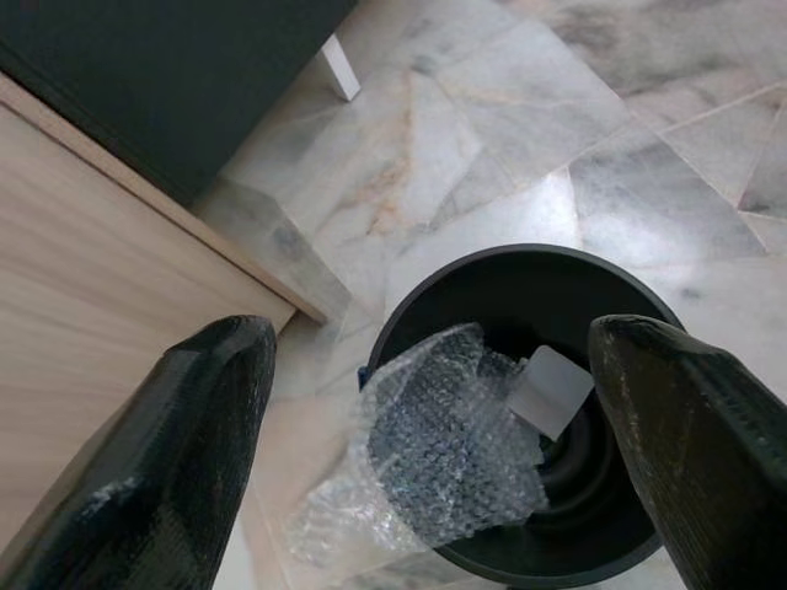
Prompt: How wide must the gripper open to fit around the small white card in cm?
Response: approx. 8.7 cm

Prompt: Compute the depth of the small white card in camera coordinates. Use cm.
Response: approx. 65.9 cm

